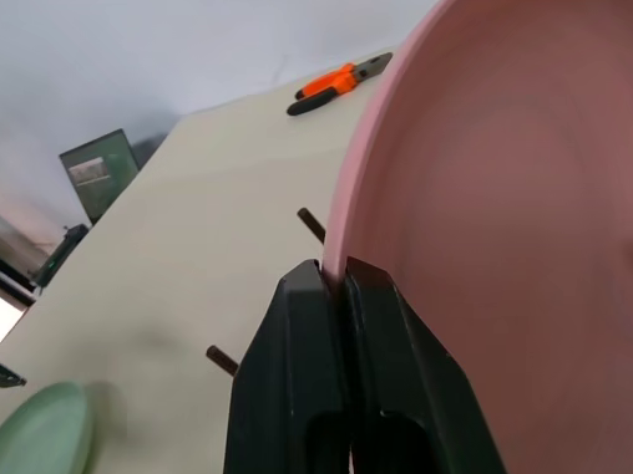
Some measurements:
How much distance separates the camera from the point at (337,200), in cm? Looks like 9.0 cm.
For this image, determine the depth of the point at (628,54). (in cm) 16.7 cm from the camera.
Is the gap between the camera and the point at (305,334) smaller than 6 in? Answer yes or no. yes
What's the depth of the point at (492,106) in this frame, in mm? 145 mm.
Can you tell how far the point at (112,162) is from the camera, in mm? About 979 mm.
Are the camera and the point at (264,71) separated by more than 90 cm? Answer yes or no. no
